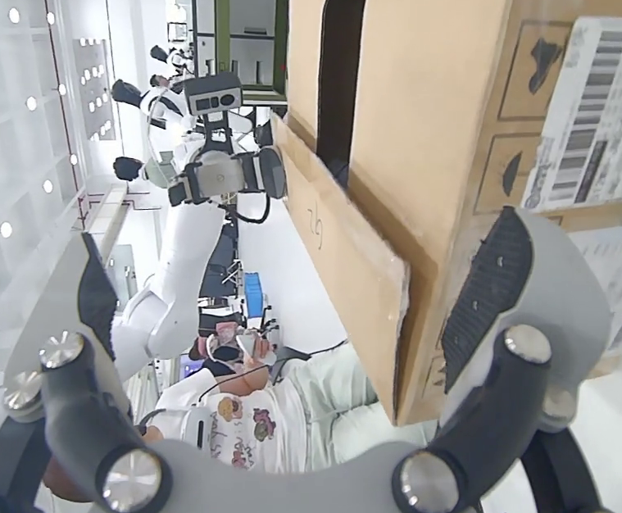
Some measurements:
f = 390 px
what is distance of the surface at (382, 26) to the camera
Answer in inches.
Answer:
7.2 in, roughly.
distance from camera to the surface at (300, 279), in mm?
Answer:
Approximately 3402 mm.
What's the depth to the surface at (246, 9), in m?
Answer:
Maybe 1.680 m.
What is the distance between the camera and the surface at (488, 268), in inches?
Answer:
That's 3.8 in.
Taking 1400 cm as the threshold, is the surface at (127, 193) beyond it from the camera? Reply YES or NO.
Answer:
NO.
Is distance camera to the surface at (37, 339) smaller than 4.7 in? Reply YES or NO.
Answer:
YES.
